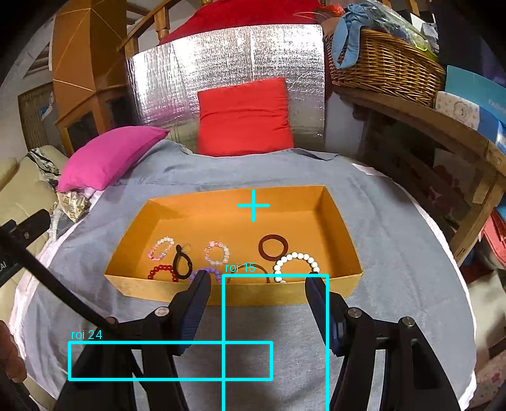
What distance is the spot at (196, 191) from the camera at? 19.4 inches
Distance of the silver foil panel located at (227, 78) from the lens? 28.7 inches
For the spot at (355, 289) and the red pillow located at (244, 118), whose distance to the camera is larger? The red pillow located at (244, 118)
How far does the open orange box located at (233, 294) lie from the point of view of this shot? 8.7 inches
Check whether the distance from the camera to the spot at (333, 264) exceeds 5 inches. Yes
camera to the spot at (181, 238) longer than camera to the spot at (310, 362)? Yes
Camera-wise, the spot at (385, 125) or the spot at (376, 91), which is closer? The spot at (376, 91)
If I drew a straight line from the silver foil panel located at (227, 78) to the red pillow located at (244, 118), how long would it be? 10.2 inches
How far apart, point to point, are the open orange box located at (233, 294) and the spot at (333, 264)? 6.3 inches
